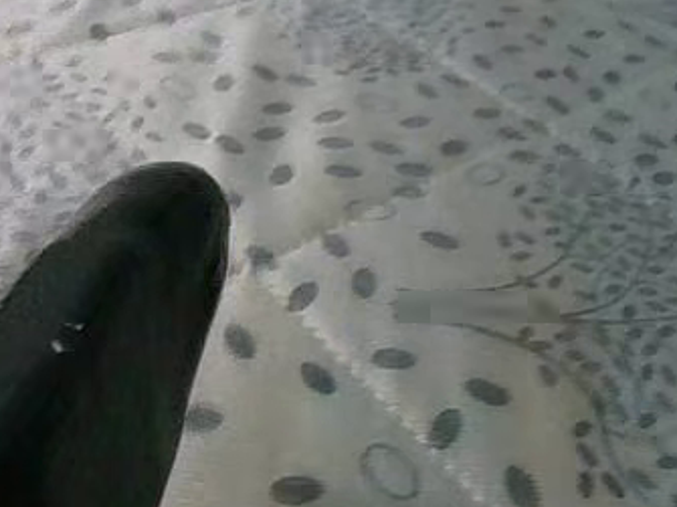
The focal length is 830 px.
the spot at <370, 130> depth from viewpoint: 0.228 meters
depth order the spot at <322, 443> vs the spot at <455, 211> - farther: the spot at <455, 211>
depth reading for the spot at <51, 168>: 0.205 meters
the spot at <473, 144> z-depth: 0.227 meters
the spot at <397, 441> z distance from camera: 0.158 meters
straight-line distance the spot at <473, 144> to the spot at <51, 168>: 0.109 meters
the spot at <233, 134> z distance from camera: 0.221 meters
